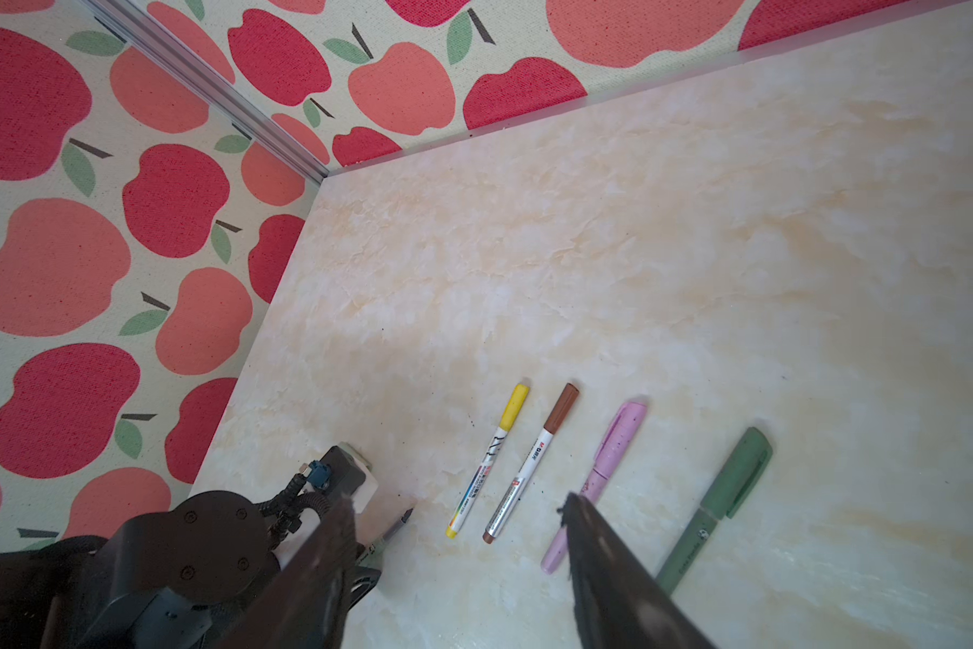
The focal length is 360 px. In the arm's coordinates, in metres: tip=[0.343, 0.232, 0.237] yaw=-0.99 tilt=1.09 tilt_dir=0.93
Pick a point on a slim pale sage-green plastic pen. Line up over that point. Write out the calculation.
Slim pale sage-green plastic pen: pixel (737, 478)
Where the gripper would land: (631, 522)
Gap right in the picture ≈ 0.069 m
Gap up in the picture ≈ 0.021 m
Picture right, in the arm's axes = (cos(yaw), sin(yaw)) = (cos(-0.99), sin(-0.99)) = (0.549, -0.836)
Picture up, in the arm's axes = (-sin(yaw), cos(yaw)) = (0.836, 0.549)
Move = gap right × picture right + gap up × picture up = 0.069 × (0.549, -0.836) + 0.021 × (0.836, 0.549) = (0.055, -0.046) m
Goal = tip + move = (0.343, 0.232) + (0.055, -0.046) = (0.398, 0.186) m
Length of the move = √(0.055² + (-0.046)²) = 0.072 m
Lined up before the move (within 0.02 m)? 0.072 ≥ 0.02, so no
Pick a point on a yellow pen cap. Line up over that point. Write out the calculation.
Yellow pen cap: pixel (520, 390)
Where the gripper would land: (631, 522)
Gap right in the picture ≈ -0.071 m
Gap up in the picture ≈ 0.100 m
Picture right, in the arm's axes = (cos(yaw), sin(yaw)) = (cos(-0.99), sin(-0.99)) = (0.549, -0.836)
Picture up, in the arm's axes = (-sin(yaw), cos(yaw)) = (0.836, 0.549)
Move = gap right × picture right + gap up × picture up = -0.071 × (0.549, -0.836) + 0.100 × (0.836, 0.549) = (0.045, 0.114) m
Goal = tip + move = (0.343, 0.232) + (0.045, 0.114) = (0.388, 0.346) m
Length of the move = √(0.045² + 0.114²) = 0.123 m
Lined up before the move (within 0.02 m)? 0.123 ≥ 0.02, so no
